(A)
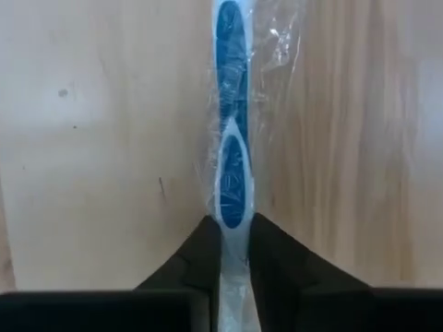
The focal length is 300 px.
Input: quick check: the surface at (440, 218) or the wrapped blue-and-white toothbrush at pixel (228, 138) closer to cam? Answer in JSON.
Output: {"answer": "wrapped blue-and-white toothbrush at pixel (228, 138)"}
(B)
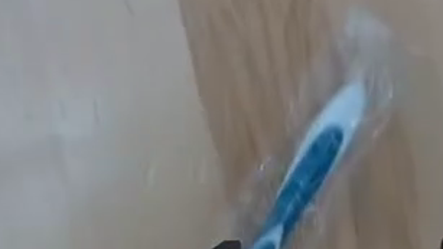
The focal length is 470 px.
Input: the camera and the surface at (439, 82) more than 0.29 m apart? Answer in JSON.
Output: {"answer": false}
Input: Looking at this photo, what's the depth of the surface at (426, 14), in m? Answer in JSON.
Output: {"answer_m": 0.171}
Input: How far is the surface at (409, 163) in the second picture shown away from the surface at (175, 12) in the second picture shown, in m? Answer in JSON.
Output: {"answer_m": 0.100}
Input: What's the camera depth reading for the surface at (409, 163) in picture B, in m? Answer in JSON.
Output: {"answer_m": 0.167}
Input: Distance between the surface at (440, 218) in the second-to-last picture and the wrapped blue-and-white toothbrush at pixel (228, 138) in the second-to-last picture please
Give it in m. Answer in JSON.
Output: {"answer_m": 0.113}
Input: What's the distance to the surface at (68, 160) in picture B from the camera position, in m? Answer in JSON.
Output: {"answer_m": 0.164}
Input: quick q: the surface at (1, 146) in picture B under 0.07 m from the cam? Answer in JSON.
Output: {"answer": false}
